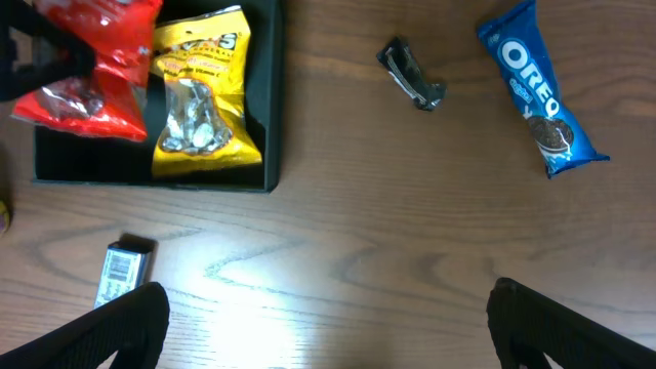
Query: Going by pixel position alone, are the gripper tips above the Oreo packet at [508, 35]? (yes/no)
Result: No.
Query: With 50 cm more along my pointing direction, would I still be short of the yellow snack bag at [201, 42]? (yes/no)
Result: No.
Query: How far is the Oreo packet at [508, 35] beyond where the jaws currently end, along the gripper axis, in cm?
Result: Approx. 29.4 cm.
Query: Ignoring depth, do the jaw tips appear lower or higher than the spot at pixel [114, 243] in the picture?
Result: In the picture, the jaw tips appear lower than the spot at pixel [114, 243].
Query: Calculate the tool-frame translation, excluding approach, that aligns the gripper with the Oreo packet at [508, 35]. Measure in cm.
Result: To line the gripper up with the Oreo packet at [508, 35] in its own frame, it should move 18.4 cm to the right and 6.8 cm up.
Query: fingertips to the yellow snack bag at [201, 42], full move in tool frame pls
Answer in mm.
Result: Move the gripper 114 mm to the left, 62 mm up and 253 mm forward.
